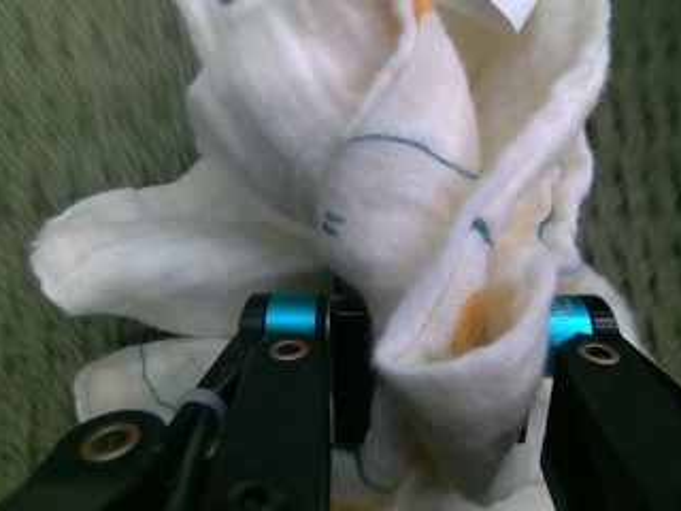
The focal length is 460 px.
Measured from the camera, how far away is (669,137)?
0.457ft

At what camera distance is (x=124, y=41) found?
0.14 m

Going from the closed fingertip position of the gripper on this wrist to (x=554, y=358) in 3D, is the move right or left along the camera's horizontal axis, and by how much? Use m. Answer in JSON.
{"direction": "right", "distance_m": 0.018}

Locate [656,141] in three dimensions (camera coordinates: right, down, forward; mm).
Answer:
(101, -36, 139)

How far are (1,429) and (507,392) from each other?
134 mm

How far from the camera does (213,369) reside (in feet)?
0.25

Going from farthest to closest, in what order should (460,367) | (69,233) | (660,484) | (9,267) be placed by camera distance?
(9,267) → (69,233) → (460,367) → (660,484)

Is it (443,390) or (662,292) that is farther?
(662,292)

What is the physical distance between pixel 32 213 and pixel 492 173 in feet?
0.41

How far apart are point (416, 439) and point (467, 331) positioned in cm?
2.3

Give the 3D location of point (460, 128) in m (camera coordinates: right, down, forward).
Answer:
(0.021, -0.022, 0.079)

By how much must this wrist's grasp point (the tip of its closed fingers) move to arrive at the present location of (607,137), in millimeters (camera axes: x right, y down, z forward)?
(67, -45, 27)

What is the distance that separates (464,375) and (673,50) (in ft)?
0.47

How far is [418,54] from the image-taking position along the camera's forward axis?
79 mm

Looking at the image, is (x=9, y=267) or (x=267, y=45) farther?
(x=9, y=267)

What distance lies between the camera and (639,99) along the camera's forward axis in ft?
0.46

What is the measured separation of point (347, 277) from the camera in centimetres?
8.1

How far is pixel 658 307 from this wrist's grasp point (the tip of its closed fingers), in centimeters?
8.3

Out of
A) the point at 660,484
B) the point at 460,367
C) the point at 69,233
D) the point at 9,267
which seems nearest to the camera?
the point at 660,484

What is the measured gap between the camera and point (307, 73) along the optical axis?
0.08 m

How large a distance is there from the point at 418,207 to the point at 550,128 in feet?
0.09

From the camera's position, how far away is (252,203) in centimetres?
10.2

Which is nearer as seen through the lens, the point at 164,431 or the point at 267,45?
the point at 164,431

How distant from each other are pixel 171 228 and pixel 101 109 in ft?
0.20

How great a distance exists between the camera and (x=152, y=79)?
0.14 metres

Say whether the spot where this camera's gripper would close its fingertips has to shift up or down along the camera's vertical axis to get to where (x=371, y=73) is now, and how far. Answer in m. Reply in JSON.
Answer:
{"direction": "up", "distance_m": 0.040}

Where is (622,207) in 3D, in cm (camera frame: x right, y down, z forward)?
(8.8, -1.5, 13.7)
